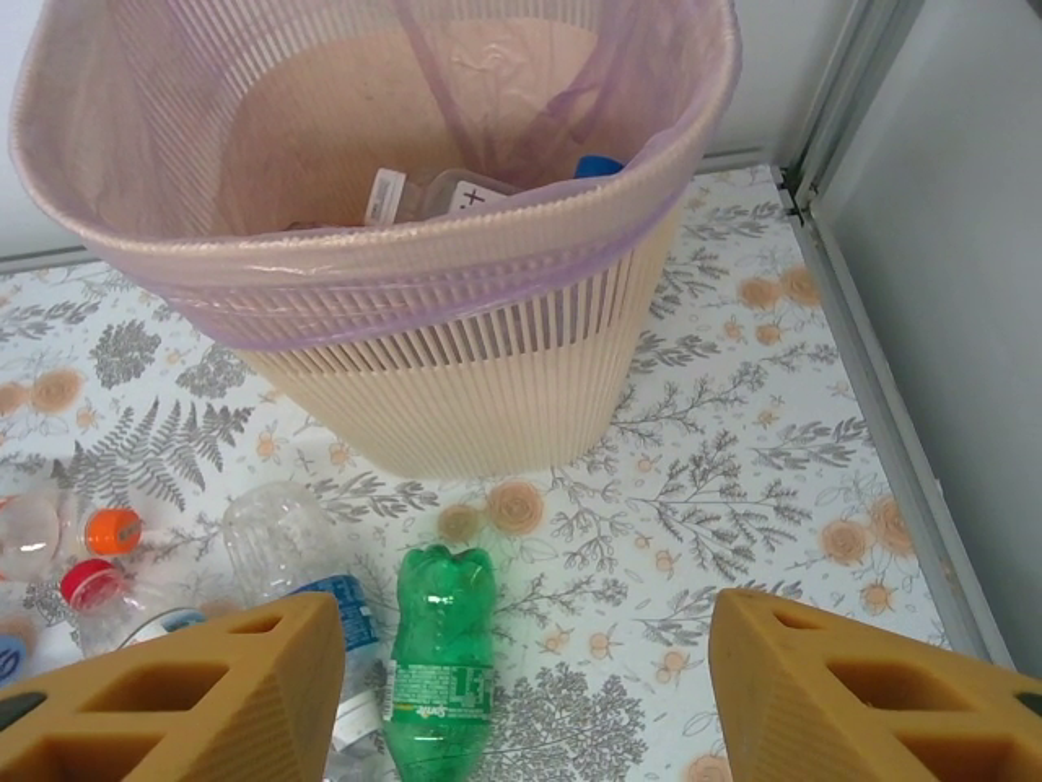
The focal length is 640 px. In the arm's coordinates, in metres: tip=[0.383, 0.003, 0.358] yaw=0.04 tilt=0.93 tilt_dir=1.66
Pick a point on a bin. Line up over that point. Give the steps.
Bin: at (487, 391)
Spot straight below the gripper: (566, 692)
Gap right in the image ≈ -0.030 m
Gap up in the image ≈ 0.126 m
Image right, in the arm's axes = (cos(yaw), sin(yaw)) = (cos(0.04), sin(0.04)) = (0.999, 0.040)
Image up, in the arm's axes = (-sin(yaw), cos(yaw)) = (-0.040, 0.999)
Move = gap right * image right + gap up * image up = -0.030 * (0.999, 0.040) + 0.126 * (-0.040, 0.999) = (-0.035, 0.125) m
Target = tip + move = (0.383, 0.003) + (-0.035, 0.125) = (0.348, 0.128) m
Length of the move = sqrt((-0.035)^2 + 0.125^2) = 0.130 m
Lined up already (within 0.02 m)? 0.130 >= 0.02, so no
